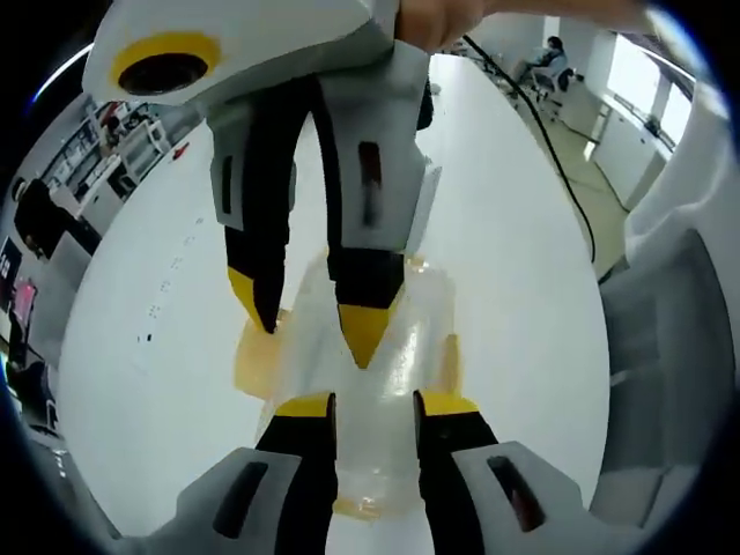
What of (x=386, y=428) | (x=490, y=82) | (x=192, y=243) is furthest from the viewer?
(x=490, y=82)

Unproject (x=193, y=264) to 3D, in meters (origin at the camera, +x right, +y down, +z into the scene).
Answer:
(-0.267, -0.021, 0.286)

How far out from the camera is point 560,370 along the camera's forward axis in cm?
18.5

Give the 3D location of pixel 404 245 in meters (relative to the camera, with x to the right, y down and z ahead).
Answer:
(0.009, -0.010, 0.075)

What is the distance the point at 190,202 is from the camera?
367 millimetres

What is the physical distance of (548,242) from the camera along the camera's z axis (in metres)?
0.26

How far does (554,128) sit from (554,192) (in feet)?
10.87

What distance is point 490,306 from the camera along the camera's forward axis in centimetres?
22.9

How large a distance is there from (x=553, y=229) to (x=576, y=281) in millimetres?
83

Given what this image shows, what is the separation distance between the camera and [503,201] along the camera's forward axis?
0.30 m

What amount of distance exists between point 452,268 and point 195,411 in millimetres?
329

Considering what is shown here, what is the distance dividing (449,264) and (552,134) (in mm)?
3257

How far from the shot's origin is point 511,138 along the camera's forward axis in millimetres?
399

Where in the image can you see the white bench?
(150,347)

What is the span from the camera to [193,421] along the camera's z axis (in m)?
0.18

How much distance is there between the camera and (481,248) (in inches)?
10.41

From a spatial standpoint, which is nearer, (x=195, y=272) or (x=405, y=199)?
(x=405, y=199)

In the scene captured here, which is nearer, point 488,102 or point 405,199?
point 405,199
